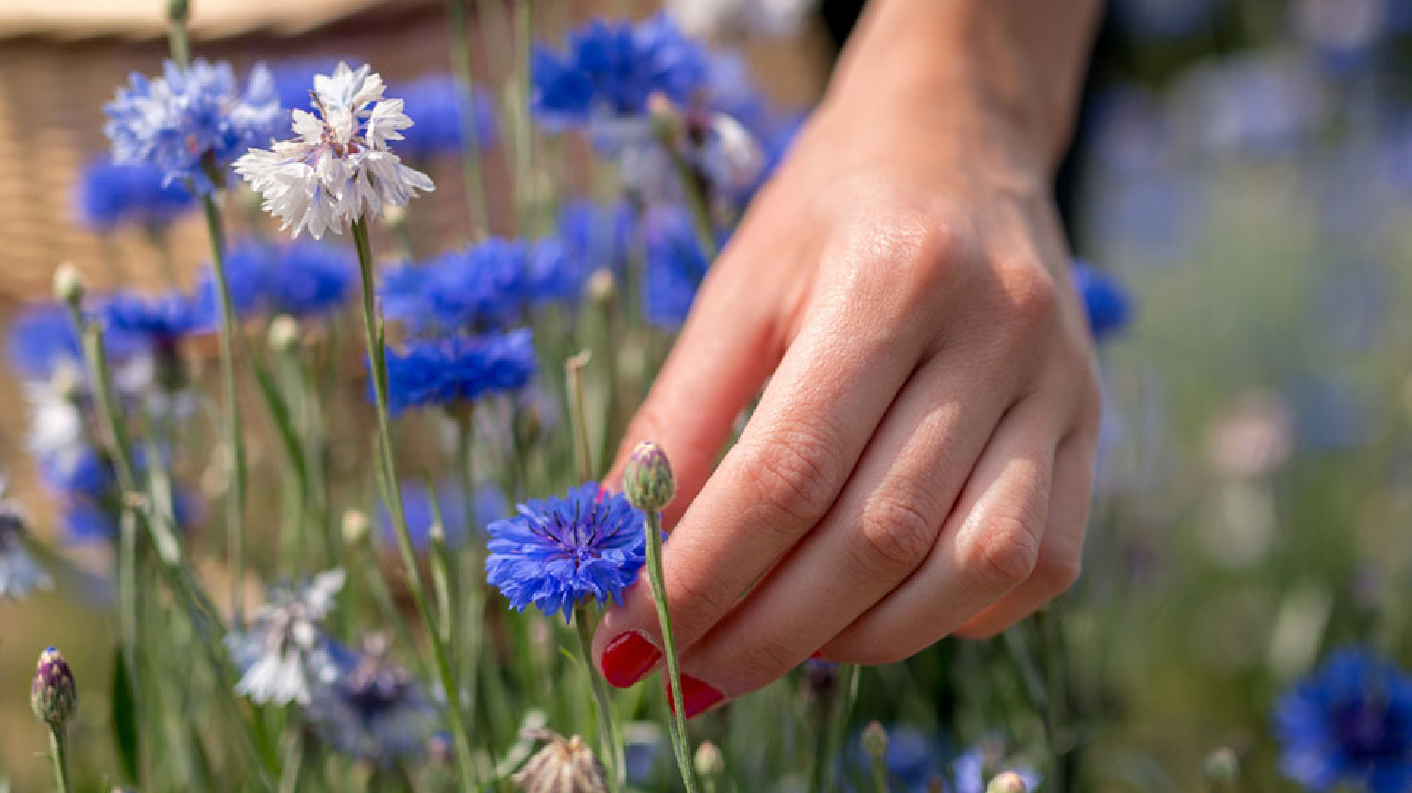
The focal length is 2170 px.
[request] Estimate, in the real 3D scene, the distance from the green stem @ (231,408) to the blue cornflower @ (468,288).
[reply] It comes to 2.8 inches.
[request] Let me know the length of the blue cornflower @ (468,288).
[reply] 1.8 inches or so.
